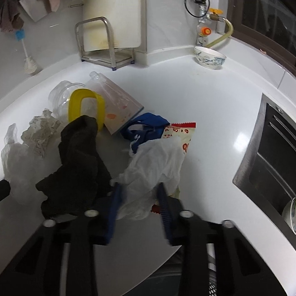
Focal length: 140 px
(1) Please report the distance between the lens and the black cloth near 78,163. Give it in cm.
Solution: Close to 12.7 centimeters.
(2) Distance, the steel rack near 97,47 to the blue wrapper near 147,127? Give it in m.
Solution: Around 0.354 meters.
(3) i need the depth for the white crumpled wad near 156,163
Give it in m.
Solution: It's 0.120 meters away.
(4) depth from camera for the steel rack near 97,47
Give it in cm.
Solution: Somewhere near 32.5 centimeters.
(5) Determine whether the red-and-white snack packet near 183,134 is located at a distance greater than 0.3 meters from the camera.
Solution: No.
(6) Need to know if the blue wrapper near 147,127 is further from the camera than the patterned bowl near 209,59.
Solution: No.
